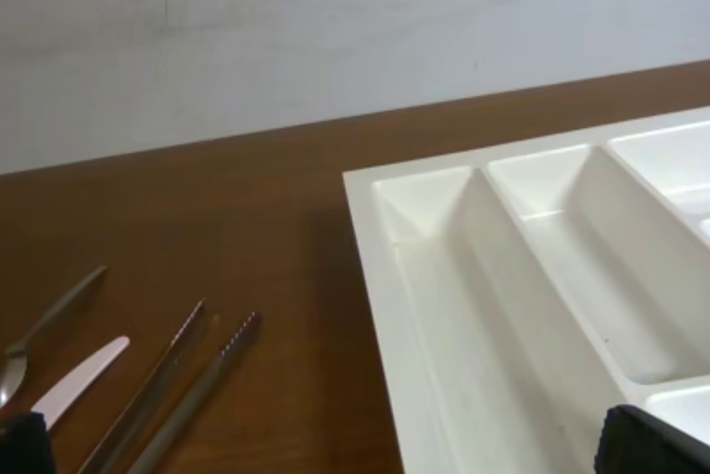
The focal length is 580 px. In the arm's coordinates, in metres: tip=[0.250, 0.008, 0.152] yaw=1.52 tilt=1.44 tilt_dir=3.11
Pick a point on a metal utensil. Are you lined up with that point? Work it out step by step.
Metal utensil: at (9, 375)
Where the gripper would land, going straight down: below the image
Error right in the image: about -0.225 m
Error up in the image: about 0.188 m
Image right, in the arm's axes = (cos(yaw), sin(yaw)) = (cos(1.52), sin(1.52)) = (0.051, 0.999)
Image up, in the arm's axes = (-sin(yaw), cos(yaw)) = (-0.999, 0.051)
Move = error right * image right + error up * image up = -0.225 * (0.051, 0.999) + 0.188 * (-0.999, 0.051) = (-0.199, -0.215) m
Goal = tip + move = (0.250, 0.008) + (-0.199, -0.215) = (0.051, -0.207) m
Length of the move = sqrt((-0.199)^2 + (-0.215)^2) = 0.293 m
Lined up (within 0.02 m)? 0.293 >= 0.02, so no
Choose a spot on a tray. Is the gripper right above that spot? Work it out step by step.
Tray: at (641, 262)
Where the gripper would land, going straight down: below the image
Error right in the image: about 0.169 m
Error up in the image: about 0.224 m
Image right, in the arm's axes = (cos(yaw), sin(yaw)) = (cos(1.52), sin(1.52)) = (0.051, 0.999)
Image up, in the arm's axes = (-sin(yaw), cos(yaw)) = (-0.999, 0.051)
Move = error right * image right + error up * image up = 0.169 * (0.051, 0.999) + 0.224 * (-0.999, 0.051) = (-0.215, 0.180) m
Goal = tip + move = (0.250, 0.008) + (-0.215, 0.180) = (0.035, 0.188) m
Length of the move = sqrt((-0.215)^2 + 0.180^2) = 0.280 m
Lined up (within 0.02 m)? 0.280 >= 0.02, so no
